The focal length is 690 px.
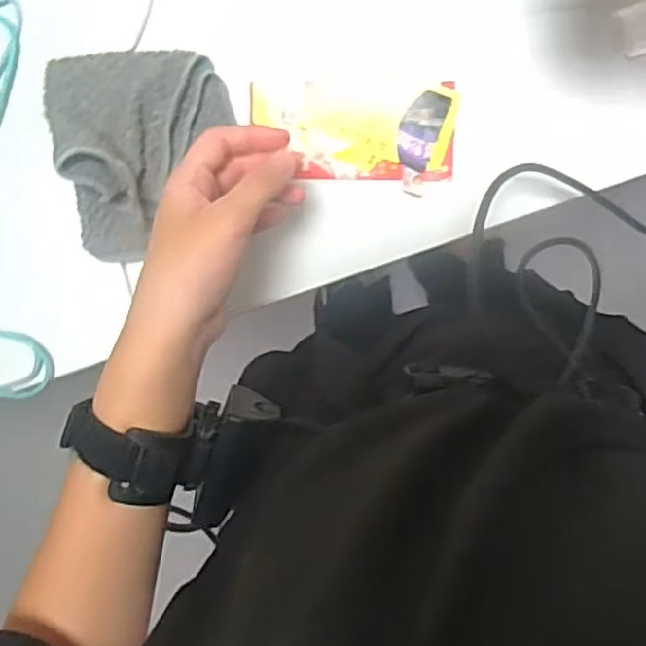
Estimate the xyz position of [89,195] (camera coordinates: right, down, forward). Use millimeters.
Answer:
(-158, -87, 456)

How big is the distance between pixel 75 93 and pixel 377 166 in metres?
0.21

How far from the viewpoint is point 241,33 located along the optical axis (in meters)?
0.46

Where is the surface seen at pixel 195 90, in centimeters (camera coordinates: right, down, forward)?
(-8.6, -15.6, 44.9)

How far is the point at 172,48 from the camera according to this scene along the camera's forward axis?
0.46 m

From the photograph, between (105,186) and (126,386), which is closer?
(126,386)

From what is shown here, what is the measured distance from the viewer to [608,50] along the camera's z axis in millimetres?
441

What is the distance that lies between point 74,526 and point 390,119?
306mm

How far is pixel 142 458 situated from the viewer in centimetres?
32.3

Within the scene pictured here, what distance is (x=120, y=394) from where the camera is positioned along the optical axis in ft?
1.06

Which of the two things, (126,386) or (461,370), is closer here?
(126,386)

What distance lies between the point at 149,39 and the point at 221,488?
0.30 m

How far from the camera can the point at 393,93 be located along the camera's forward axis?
0.45 m

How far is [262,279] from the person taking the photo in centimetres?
47.7

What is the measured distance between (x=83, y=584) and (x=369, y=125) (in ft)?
1.03

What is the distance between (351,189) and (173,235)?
180 millimetres

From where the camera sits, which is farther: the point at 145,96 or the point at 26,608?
the point at 145,96

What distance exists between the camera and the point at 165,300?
1.057 ft

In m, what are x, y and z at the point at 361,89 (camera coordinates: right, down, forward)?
(0.025, -0.158, 0.452)

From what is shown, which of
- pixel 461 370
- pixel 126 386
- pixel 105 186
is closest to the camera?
pixel 126 386

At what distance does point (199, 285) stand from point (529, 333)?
22.4cm

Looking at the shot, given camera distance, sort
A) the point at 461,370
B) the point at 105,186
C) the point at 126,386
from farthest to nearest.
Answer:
the point at 105,186 → the point at 461,370 → the point at 126,386

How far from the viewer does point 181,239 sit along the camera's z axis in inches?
12.67
